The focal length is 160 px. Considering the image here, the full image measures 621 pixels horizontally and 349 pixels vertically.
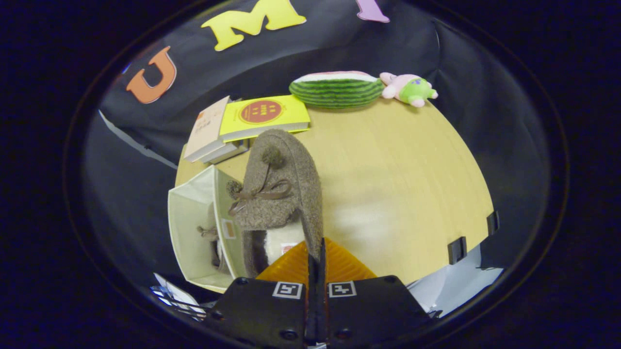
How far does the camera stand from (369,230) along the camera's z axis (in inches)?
12.95

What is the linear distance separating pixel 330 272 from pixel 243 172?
43.9 centimetres

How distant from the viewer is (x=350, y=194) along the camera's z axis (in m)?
0.370

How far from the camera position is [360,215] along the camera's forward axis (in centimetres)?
34.7

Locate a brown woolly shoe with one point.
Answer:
(281, 194)

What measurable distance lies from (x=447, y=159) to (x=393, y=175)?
0.203m

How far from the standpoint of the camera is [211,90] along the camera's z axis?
461 millimetres

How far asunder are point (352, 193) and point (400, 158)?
17.2 centimetres

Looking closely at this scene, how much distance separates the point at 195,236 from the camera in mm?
308

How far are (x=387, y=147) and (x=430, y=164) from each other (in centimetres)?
13.8

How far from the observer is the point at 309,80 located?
0.375 metres

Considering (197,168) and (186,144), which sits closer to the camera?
(197,168)

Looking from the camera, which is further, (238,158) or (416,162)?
(238,158)

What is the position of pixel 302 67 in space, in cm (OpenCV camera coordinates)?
(-5.7, -54.5, 49.6)

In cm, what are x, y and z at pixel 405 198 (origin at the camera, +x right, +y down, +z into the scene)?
(21.5, 4.7, 34.0)

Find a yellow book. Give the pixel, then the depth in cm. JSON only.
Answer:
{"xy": [264, 116], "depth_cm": 42.2}

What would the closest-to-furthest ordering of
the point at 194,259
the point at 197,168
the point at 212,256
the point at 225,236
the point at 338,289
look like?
the point at 338,289 < the point at 225,236 < the point at 194,259 < the point at 212,256 < the point at 197,168

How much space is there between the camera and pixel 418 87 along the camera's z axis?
12.87 inches

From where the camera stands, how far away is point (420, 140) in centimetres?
38.5

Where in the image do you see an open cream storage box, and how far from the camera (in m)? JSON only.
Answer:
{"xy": [191, 228], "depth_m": 0.307}

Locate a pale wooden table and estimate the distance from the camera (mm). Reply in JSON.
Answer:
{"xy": [402, 184], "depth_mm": 353}

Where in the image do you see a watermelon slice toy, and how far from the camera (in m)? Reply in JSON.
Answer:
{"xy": [337, 89], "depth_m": 0.374}
